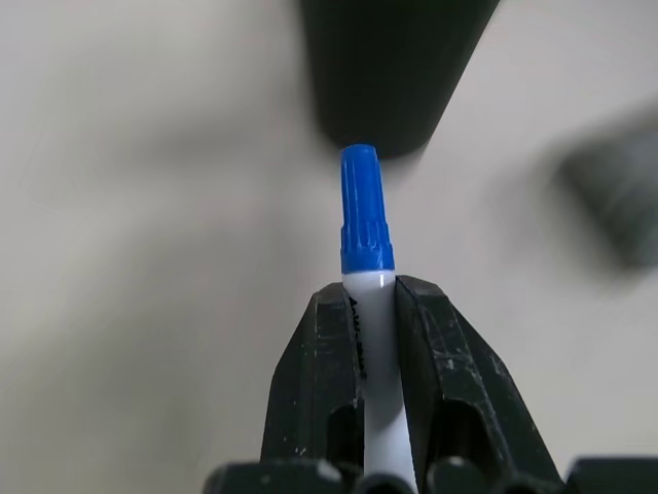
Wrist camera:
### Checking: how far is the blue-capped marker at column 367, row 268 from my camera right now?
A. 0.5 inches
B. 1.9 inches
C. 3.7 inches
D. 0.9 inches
C

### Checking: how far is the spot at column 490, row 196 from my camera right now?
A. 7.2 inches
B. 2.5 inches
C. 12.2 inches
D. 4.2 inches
A

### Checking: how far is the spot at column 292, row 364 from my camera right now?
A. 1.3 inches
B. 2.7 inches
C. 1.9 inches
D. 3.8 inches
B

